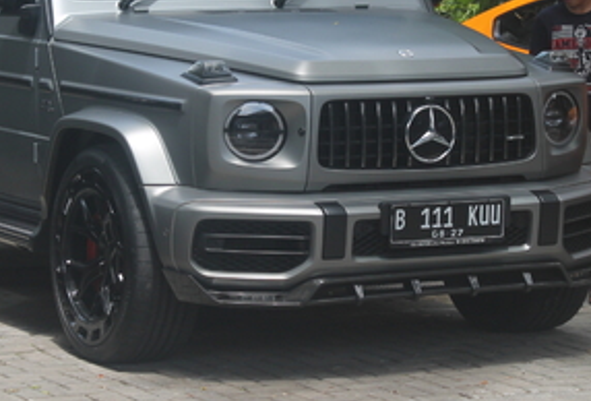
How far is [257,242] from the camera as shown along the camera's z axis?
685 centimetres

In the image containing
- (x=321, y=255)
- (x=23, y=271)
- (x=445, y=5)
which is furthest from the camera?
(x=445, y=5)

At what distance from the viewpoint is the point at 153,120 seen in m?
7.17

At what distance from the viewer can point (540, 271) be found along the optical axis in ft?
24.1

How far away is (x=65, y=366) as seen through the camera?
24.8 feet

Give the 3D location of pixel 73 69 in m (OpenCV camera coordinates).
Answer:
(-0.95, -0.56, 7.62)

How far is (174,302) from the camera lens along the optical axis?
7.24 meters

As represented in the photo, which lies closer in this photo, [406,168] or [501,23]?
[406,168]

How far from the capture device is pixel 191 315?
7.32 metres

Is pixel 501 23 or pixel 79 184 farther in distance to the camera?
pixel 501 23

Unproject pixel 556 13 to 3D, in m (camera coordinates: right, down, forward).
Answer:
(1.29, -0.93, 8.90)

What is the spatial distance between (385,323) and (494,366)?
3.37 ft

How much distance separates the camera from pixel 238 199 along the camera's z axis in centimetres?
686

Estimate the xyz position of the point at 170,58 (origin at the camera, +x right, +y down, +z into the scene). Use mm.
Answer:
(-507, -575, 7226)

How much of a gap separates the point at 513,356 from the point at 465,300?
59 centimetres

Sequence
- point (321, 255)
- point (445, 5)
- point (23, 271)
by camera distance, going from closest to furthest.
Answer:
point (321, 255), point (23, 271), point (445, 5)

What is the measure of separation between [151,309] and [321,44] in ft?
4.13

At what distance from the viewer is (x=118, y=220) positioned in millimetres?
7223

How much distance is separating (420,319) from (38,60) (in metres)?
2.24

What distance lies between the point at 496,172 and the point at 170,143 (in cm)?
132

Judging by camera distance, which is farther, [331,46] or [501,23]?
[501,23]

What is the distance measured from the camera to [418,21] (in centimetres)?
780

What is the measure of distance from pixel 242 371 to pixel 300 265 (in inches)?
34.2
